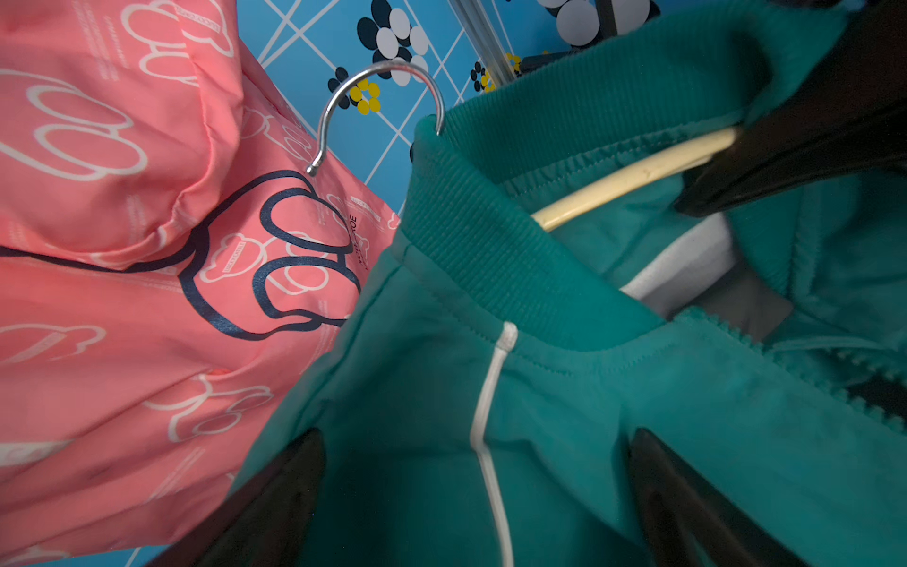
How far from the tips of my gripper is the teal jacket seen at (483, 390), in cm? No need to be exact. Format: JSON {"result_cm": 2}
